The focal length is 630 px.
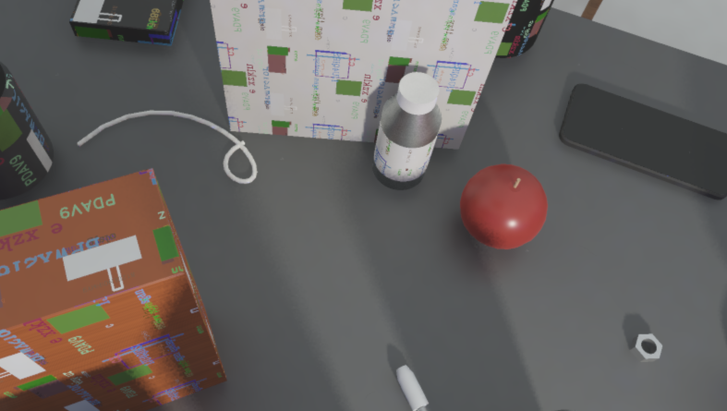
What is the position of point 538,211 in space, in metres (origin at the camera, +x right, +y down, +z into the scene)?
(0.135, 0.004, 0.493)

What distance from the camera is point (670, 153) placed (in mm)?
592

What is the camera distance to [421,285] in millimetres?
514

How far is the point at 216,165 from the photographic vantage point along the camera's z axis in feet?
1.81

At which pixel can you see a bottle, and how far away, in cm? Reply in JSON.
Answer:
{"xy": [407, 132], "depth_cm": 48.7}

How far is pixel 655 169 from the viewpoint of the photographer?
0.58m

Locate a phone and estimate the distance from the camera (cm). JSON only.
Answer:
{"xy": [648, 140], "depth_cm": 59.8}

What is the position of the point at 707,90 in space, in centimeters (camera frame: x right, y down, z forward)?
(34.7, -11.6, 64.6)

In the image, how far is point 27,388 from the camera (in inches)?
12.99

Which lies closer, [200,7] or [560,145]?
[560,145]

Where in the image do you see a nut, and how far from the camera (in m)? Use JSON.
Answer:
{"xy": [651, 344], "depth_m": 0.502}

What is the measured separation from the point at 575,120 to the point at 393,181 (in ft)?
0.63

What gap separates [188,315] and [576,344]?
1.033ft

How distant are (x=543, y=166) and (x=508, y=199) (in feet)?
0.37

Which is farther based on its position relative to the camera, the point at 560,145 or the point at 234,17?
the point at 560,145

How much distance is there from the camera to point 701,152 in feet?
1.96

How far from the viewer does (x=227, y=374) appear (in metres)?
0.47

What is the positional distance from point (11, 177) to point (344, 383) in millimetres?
304

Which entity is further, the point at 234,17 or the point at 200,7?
the point at 200,7

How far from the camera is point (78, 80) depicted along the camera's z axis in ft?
1.91
